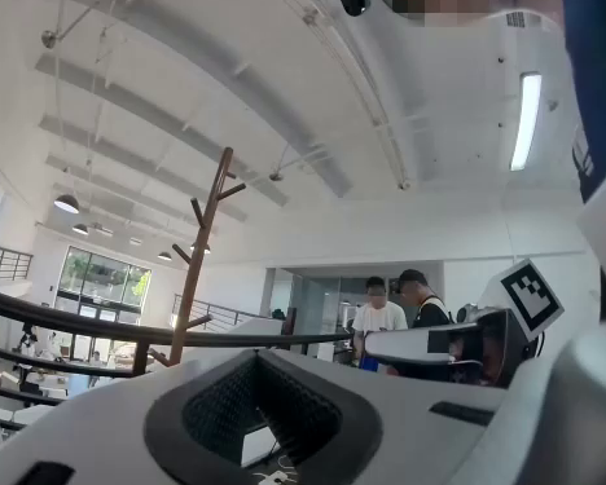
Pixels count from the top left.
Taking depth into account, what's the distance between the coat rack @ (198, 261) and pixel (271, 217)? Answer: approx. 4.66 meters
the depth at the coat rack @ (198, 261)? Answer: approx. 0.48 meters
Pixel (271, 217) closer than 2.7 meters to the lens? Write 1 for yes and 0 for no. Answer: 0
